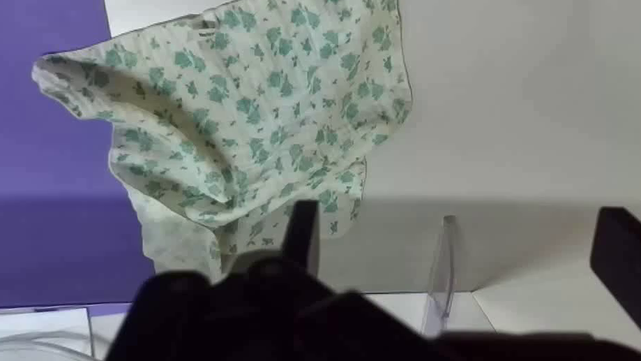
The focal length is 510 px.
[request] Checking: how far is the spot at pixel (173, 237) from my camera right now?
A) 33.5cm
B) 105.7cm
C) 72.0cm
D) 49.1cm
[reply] D
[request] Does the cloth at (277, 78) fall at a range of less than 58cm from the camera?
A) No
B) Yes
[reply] B
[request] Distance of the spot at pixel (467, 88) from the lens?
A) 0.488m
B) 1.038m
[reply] A
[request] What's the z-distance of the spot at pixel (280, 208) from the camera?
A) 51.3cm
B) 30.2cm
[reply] A
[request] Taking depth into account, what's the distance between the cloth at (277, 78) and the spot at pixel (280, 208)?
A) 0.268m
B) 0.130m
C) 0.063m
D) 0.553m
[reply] B
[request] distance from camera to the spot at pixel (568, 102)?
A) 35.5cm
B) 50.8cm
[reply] B
